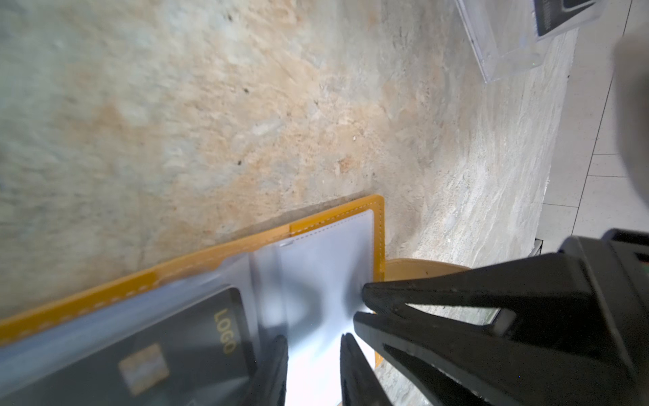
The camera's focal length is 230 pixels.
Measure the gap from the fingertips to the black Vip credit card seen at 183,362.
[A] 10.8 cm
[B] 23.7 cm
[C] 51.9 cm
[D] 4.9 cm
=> D
